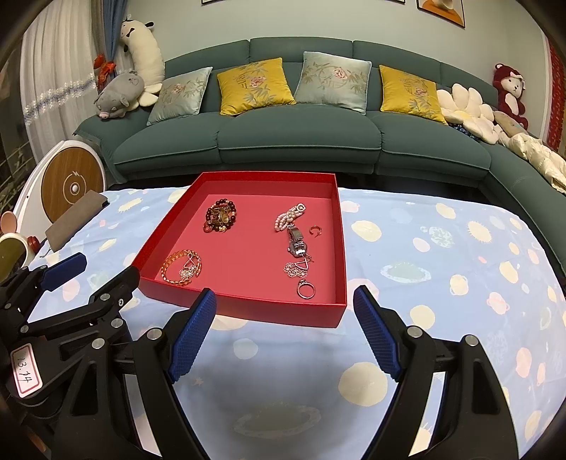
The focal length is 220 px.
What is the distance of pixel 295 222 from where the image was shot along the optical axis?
33.6 cm

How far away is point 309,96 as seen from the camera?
42.03 inches

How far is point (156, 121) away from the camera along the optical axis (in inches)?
44.06

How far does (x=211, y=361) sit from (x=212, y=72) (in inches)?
62.37

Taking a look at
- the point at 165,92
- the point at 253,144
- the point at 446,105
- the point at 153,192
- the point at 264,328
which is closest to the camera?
the point at 264,328

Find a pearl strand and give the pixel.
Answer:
(288, 217)

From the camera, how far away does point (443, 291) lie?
21.9 centimetres

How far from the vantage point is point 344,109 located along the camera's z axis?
986mm

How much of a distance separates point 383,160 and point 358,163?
0.11 metres

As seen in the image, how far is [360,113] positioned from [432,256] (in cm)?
95.3

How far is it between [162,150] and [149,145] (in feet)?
0.35

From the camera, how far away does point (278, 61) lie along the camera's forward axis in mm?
1079

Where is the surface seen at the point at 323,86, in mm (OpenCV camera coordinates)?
(224, -798, 1012)

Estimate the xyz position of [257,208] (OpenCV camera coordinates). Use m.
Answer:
(-0.044, -0.036, 0.367)

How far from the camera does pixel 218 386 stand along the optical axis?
16.0 cm

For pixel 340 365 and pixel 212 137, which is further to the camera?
pixel 212 137

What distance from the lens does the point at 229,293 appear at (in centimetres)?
24.3

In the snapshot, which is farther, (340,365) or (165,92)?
(165,92)
